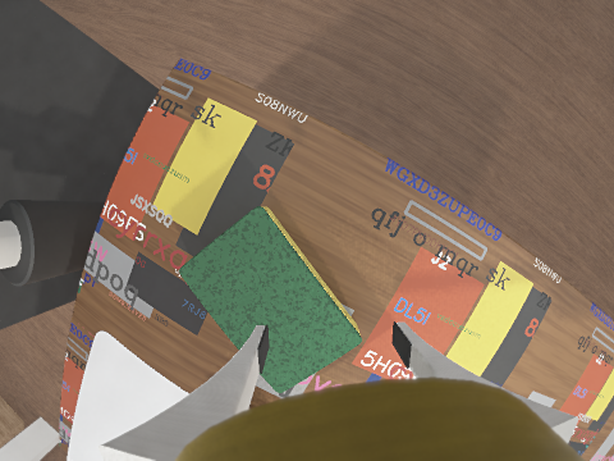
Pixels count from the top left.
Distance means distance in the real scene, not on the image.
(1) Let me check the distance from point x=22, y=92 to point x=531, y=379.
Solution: roughly 26.9 inches
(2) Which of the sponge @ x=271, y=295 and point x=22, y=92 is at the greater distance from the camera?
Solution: point x=22, y=92
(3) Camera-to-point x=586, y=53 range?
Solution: roughly 33.5 inches
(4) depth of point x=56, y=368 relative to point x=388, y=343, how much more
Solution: roughly 31.8 inches
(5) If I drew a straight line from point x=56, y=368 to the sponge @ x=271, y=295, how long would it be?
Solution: roughly 62.2 inches
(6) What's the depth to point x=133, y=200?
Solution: roughly 8.9 inches
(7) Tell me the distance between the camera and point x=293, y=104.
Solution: roughly 36.5 inches
